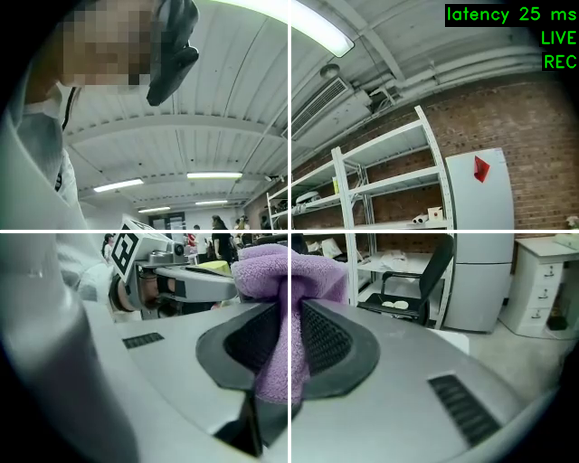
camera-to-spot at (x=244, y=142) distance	2.4 metres
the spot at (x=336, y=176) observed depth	1.5 metres
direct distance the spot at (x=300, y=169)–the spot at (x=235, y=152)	1.5 metres
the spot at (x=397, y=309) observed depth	0.6 metres
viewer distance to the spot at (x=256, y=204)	5.4 metres
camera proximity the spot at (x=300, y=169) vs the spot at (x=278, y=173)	the spot at (x=300, y=169)
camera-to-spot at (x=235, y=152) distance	2.6 metres
